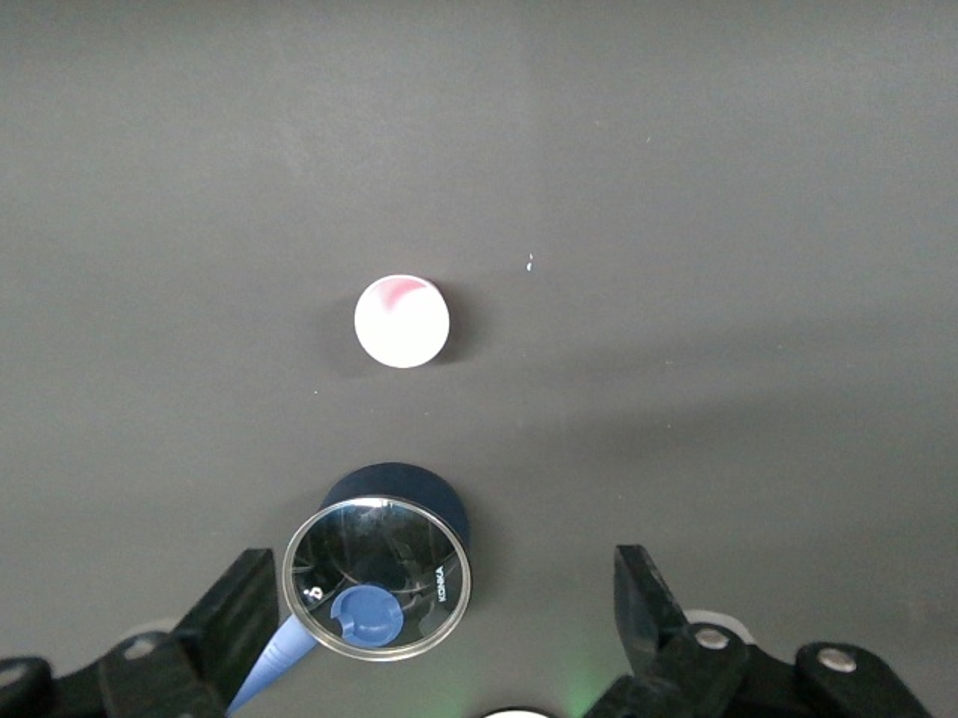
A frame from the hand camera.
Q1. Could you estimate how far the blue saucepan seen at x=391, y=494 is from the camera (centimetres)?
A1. 51.3

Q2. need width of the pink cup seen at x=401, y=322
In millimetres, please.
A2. 76

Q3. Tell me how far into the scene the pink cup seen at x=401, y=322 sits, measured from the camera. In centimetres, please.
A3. 47.8

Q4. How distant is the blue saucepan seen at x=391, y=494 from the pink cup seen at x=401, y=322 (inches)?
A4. 6.1

